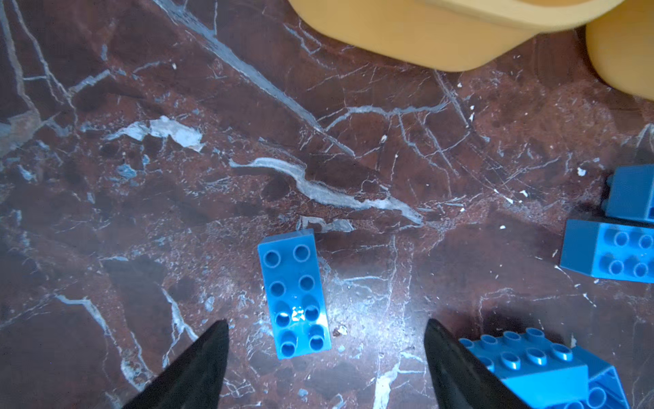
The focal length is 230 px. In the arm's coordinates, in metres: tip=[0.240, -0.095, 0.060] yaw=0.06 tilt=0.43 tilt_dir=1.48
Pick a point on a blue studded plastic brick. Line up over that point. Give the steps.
Blue studded plastic brick: at (287, 252)
Where the gripper would land: (319, 299)
Gap right in the picture ~ -0.018 m
Gap up in the picture ~ 0.025 m
Picture right, in the arm's axes = (cos(yaw), sin(yaw)) = (cos(0.06), sin(0.06)) = (0.998, 0.060)
Picture up, in the arm's axes = (-sin(yaw), cos(yaw)) = (-0.060, 0.998)
Move = gap right * picture right + gap up * picture up = -0.018 * (0.998, 0.060) + 0.025 * (-0.060, 0.998) = (-0.019, 0.024) m
New position = tip + move = (0.240, -0.095) + (-0.019, 0.024) = (0.221, -0.071) m
Length of the move = sqrt((-0.019)**2 + 0.024**2) = 0.031 m
Lined up to begin with (within 0.02 m)? 0.031 >= 0.02, so no
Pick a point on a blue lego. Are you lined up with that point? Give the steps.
Blue lego: at (557, 377)
Where the gripper would land: (319, 299)
Gap right in the picture ~ 0.136 m
Gap up in the picture ~ -0.042 m
Picture right, in the arm's axes = (cos(yaw), sin(yaw)) = (cos(0.06), sin(0.06)) = (0.998, 0.060)
Picture up, in the arm's axes = (-sin(yaw), cos(yaw)) = (-0.060, 0.998)
Move = gap right * picture right + gap up * picture up = 0.136 * (0.998, 0.060) + (-0.042) * (-0.060, 0.998) = (0.138, -0.034) m
New position = tip + move = (0.240, -0.095) + (0.138, -0.034) = (0.378, -0.129) m
Length of the move = sqrt(0.138**2 + (-0.034)**2) = 0.142 m
Lined up (within 0.02 m)? 0.142 >= 0.02, so no
